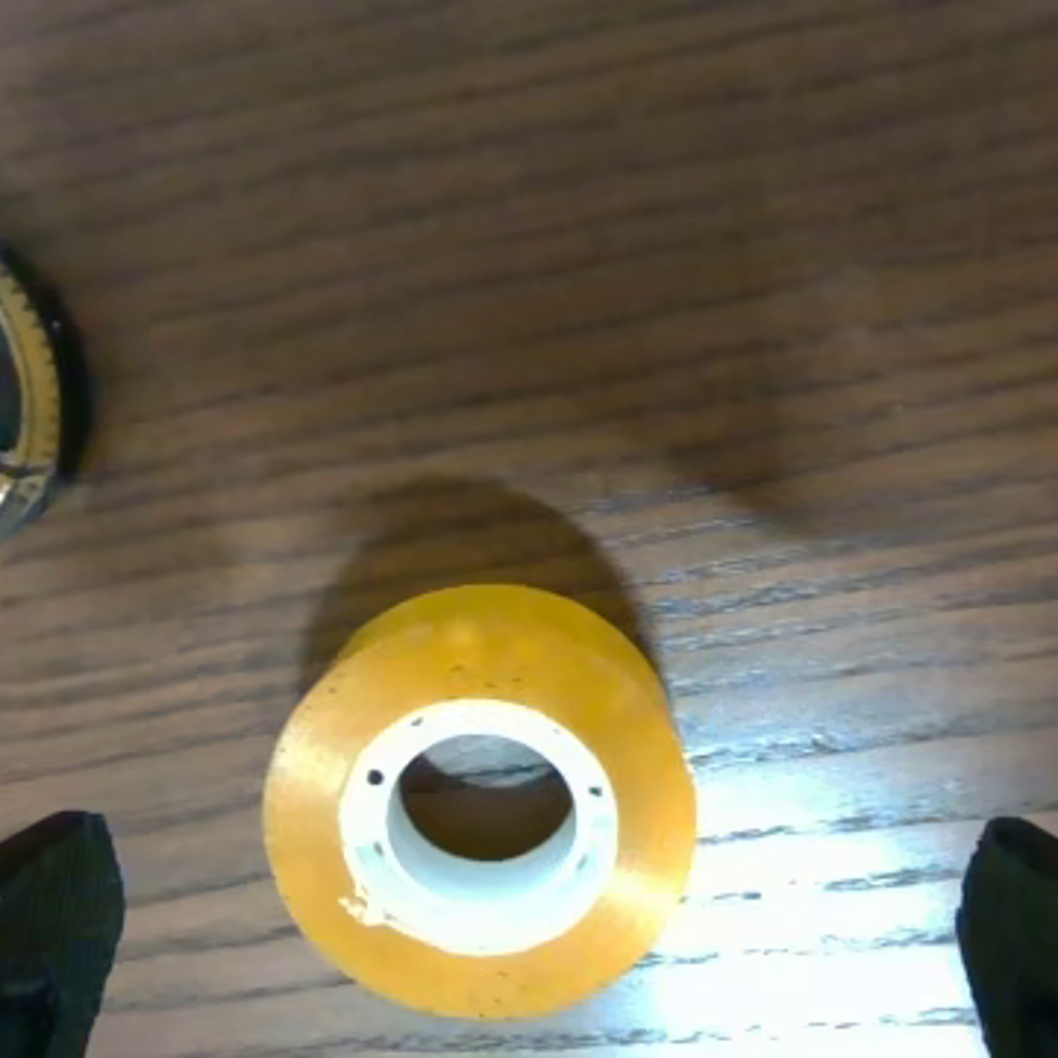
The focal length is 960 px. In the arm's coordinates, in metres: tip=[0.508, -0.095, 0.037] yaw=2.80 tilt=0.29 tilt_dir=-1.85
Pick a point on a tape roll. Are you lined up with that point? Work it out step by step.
Tape roll: pixel (477, 938)
Where the gripper would land: (529, 765)
Gap right in the image ≈ -0.006 m
Gap up in the image ≈ -0.024 m
Image right, in the arm's axes = (cos(yaw), sin(yaw)) = (cos(2.80), sin(2.80)) = (-0.942, 0.335)
Image up, in the arm's axes = (-sin(yaw), cos(yaw)) = (-0.335, -0.942)
Move = gap right * image right + gap up * image up = -0.006 * (-0.942, 0.335) + (-0.024) * (-0.335, -0.942) = (0.014, 0.021) m
New position = tip + move = (0.508, -0.095) + (0.014, 0.021) = (0.522, -0.074) m
Distance to move = sqrt(0.014^2 + 0.021^2) = 0.025 m
Lined up (within 0.02 m)? 0.025 >= 0.02, so no
